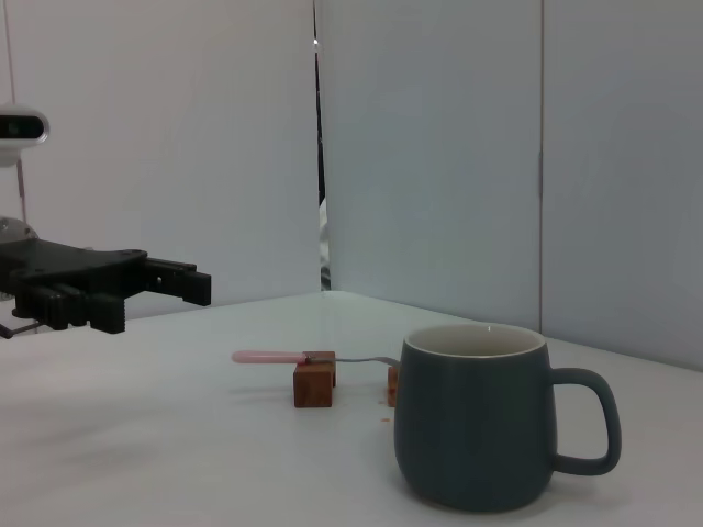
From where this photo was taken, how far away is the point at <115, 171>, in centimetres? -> Roughly 86.3 centimetres.
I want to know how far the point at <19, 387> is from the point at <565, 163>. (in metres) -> Roughly 0.570 metres.
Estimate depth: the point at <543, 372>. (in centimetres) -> Roughly 35.8 centimetres.
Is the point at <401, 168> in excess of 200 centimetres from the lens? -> Nope.
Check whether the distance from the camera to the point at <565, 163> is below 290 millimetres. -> Nope.
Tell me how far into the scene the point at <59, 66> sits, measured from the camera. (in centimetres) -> Roughly 81.2 centimetres.
